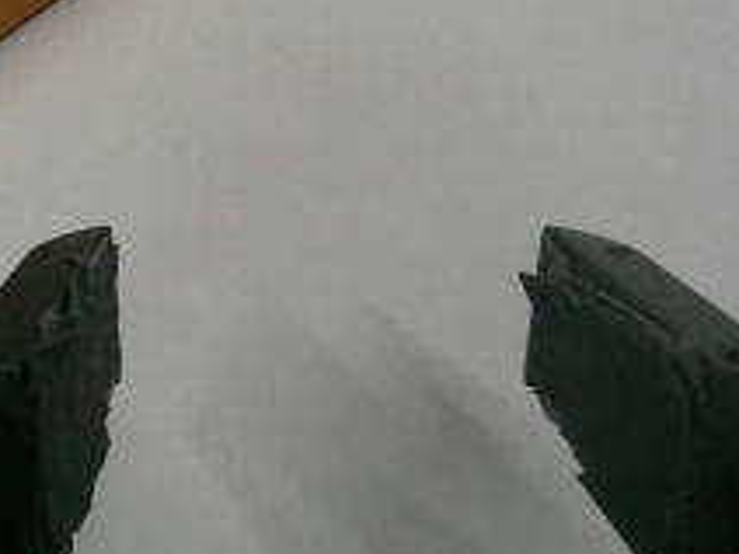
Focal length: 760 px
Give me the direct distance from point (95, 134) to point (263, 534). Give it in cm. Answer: ~8.4 centimeters
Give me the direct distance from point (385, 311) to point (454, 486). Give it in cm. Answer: ~3.1 centimeters
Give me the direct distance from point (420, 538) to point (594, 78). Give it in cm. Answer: ~10.1 centimeters
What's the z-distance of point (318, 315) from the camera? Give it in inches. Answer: The camera is 5.2 inches from point (318, 315).
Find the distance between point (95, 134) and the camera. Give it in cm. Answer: It's about 14.6 centimeters away.
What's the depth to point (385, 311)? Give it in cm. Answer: Roughly 13.4 centimeters from the viewpoint.
